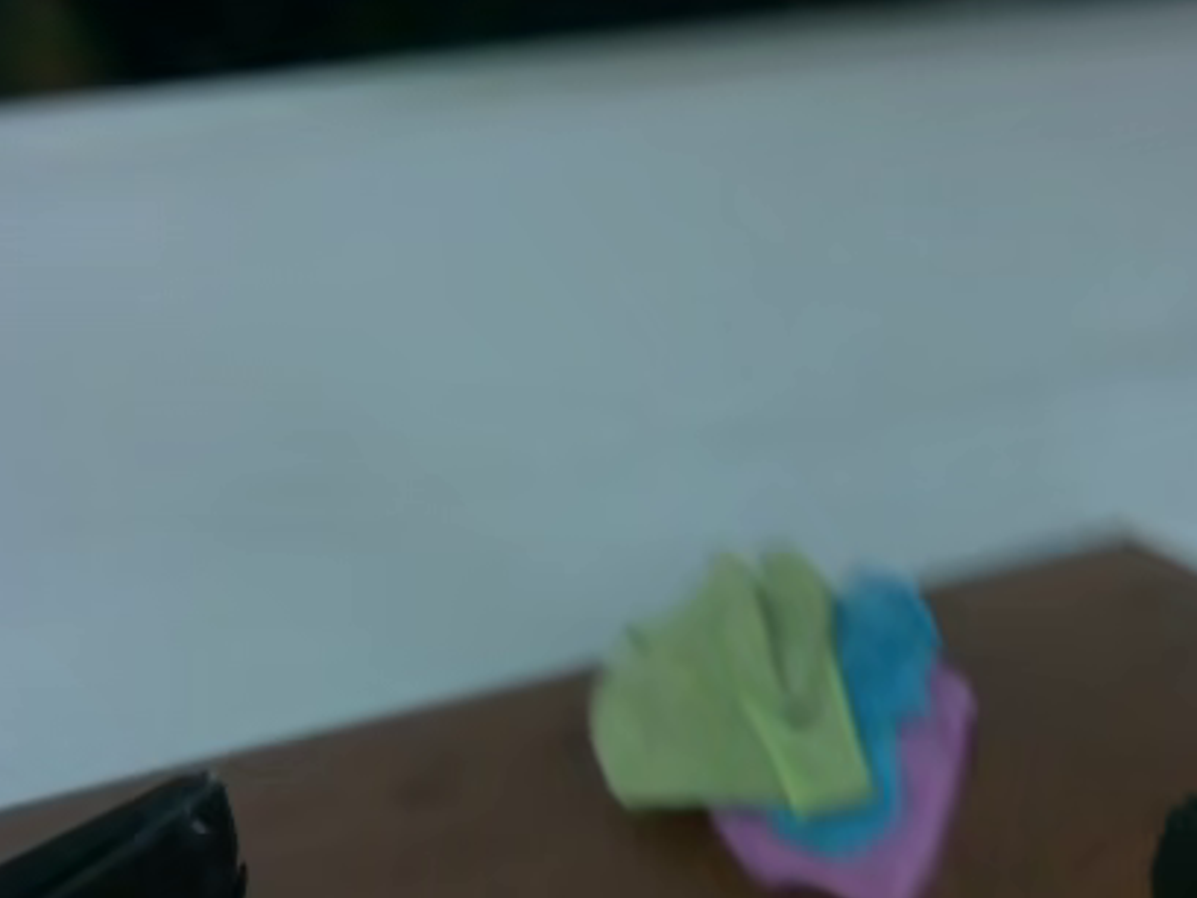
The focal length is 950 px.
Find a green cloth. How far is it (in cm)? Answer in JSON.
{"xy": [727, 732], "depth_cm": 45.0}
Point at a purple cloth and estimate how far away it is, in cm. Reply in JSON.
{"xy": [882, 878], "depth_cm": 41.1}
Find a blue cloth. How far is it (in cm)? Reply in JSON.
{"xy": [888, 644], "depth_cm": 51.0}
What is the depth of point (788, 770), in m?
0.43
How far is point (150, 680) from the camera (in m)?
0.58
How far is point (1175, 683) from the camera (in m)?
0.52
